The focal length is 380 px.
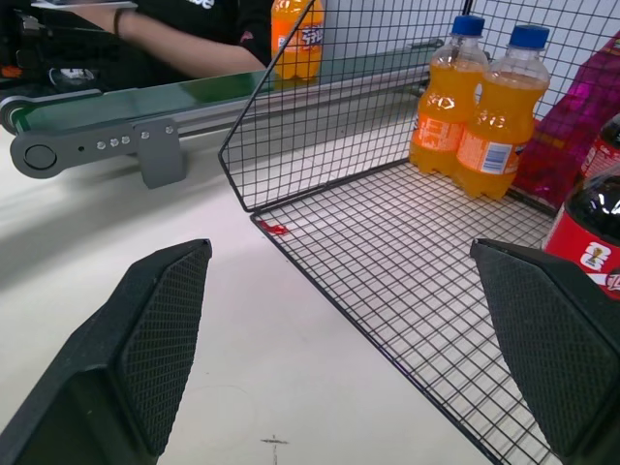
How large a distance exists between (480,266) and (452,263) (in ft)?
0.805

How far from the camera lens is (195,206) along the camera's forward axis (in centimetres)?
37.3

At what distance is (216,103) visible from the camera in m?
0.407

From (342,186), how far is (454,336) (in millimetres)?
206

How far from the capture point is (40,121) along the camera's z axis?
33.7cm

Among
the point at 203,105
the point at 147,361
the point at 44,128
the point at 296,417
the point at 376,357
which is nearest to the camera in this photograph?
the point at 147,361

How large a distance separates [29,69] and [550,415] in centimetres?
39.5

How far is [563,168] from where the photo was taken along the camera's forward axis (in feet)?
1.279

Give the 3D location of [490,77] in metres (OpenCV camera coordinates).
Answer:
(0.170, -0.141, 0.347)

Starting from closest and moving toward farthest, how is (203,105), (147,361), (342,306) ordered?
(147,361), (342,306), (203,105)

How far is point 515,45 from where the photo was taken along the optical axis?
1.083ft

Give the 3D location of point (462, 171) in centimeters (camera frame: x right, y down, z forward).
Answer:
(16.3, -6.2, 39.5)

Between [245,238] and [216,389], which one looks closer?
[216,389]

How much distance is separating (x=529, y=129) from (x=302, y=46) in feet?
0.914

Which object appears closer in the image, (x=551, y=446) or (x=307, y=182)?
(x=551, y=446)

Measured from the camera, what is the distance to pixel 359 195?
0.402 m

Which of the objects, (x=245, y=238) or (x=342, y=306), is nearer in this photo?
(x=342, y=306)

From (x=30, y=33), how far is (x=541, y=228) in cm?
46.2

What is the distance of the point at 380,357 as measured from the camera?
0.809 ft

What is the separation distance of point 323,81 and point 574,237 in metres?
0.358

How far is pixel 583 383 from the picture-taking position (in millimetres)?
62

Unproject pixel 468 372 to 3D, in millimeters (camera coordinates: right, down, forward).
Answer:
(103, 90, 241)

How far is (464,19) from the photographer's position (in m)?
0.365
